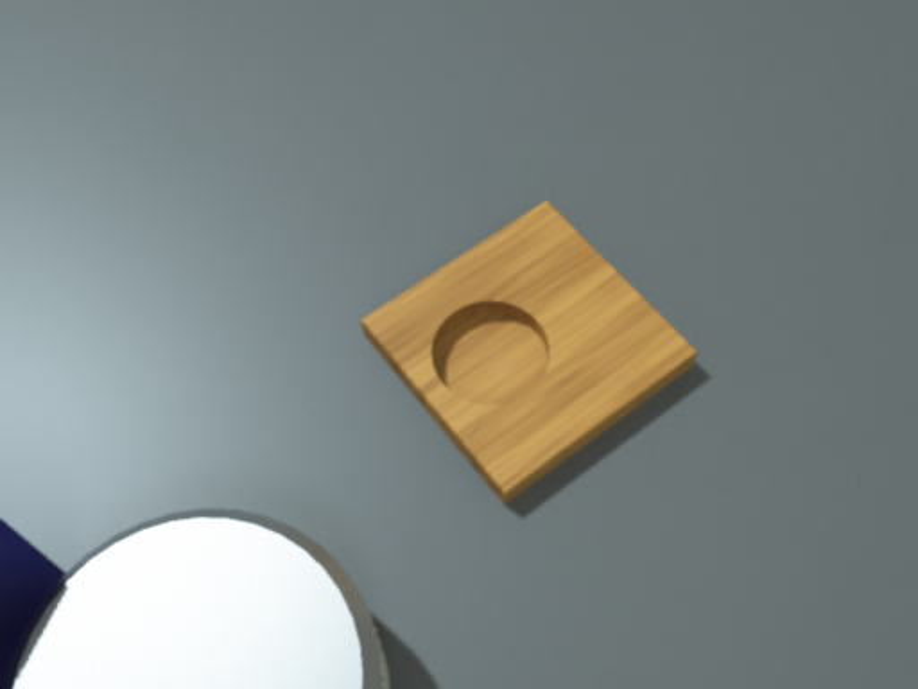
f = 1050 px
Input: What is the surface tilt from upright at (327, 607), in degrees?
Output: 90
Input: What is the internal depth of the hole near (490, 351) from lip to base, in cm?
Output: 0.7
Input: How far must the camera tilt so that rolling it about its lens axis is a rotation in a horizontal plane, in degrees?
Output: 29
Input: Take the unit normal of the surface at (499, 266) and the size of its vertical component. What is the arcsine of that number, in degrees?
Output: 90
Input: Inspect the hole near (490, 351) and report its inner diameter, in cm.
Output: 3.4
